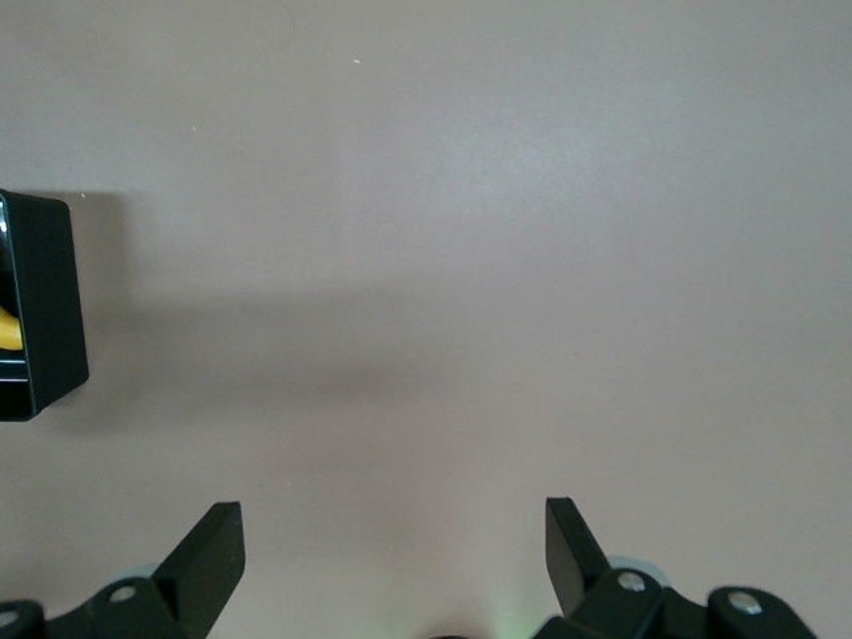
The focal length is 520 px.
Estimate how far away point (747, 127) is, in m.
0.57
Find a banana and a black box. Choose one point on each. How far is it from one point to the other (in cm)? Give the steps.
Banana: pixel (9, 326), depth ~ 56.2 cm
Black box: pixel (40, 293), depth ~ 53.8 cm
Difference in the image plane ~ 6.3 cm
Depth difference = 56.2 - 53.8 = 2.4 cm
Total distance = sqrt(difference in the image plane**2 + depth difference**2) = sqrt(6.3**2 + 2.4**2) = 6.7 cm
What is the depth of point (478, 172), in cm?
58.4
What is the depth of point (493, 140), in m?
0.58
